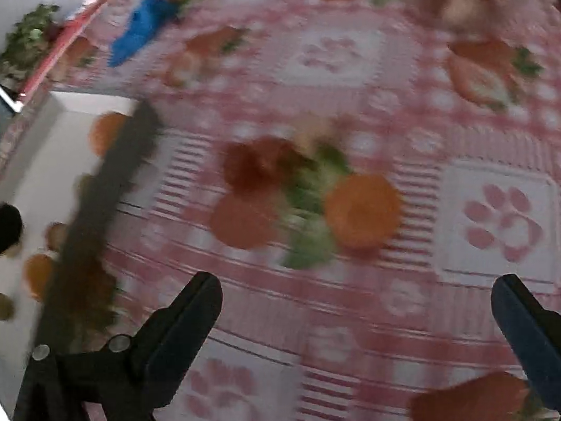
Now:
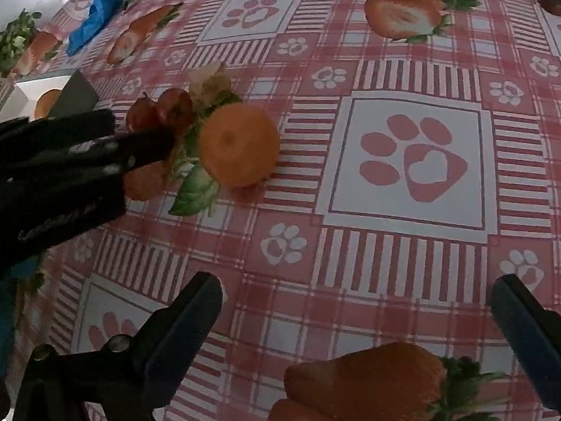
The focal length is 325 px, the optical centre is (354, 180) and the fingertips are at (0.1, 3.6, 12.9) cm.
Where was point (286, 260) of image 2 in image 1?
[407, 311]
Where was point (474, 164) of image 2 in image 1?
[547, 230]
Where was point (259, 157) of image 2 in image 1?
[391, 227]
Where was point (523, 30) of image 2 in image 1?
out of view
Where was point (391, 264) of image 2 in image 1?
[490, 312]
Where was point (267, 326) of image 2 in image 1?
[393, 366]
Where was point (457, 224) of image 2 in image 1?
[536, 279]
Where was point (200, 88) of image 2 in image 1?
[306, 142]
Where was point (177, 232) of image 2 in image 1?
[294, 285]
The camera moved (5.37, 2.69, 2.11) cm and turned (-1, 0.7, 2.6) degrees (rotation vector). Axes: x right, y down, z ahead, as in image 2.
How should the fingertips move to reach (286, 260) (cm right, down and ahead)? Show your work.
In image 1: (407, 311)
Lens distortion: small
Without the rotation = (407, 311) rotated by (1, -0.7, -2.6) degrees = (408, 302)
Disparity in x = 408 - 286 = 122 px
Pixels from centre = 408 - 354 = 54 px
Depth = (focal length * move right - pixels from centre * move ahead) / disparity = (325 * 5.37 - 54 * 2.11) / 122 = (1745.25 - 113.94) / 122 = 1631.31 / 122 = 13.4 cm
Right of the camera = (x - centre x) * depth / focal length = (286 - 354) * 13.4 / 325 = -2.8 cm
Down from the camera = (y - centre y) * depth / focal length = (260 - 180) * 13.4 / 325 = 3.3 cm
Offset = (right, down, depth) - fingertips = (-2.8, 3.3, 13.4) - (0.1, 3.6, 12.9) = (-2.9, -0.3, 0.5) cm
Would the fingertips close on that exact spot? maybe
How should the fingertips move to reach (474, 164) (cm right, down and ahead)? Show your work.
In image 1: (547, 230)
Lens distortion: too large to triangulate
Estimated depth ≈ 13.7 cm
Right of the camera ≈ 5.3 cm
Down from the camera ≈ -0.7 cm
Offset = (right, down, depth) - fingertips = (5.3, -0.7, 13.7) - (0.1, 3.6, 12.9) = (5.2, -4.3, 0.8) cm
Would the fingertips close on that exact spot? no
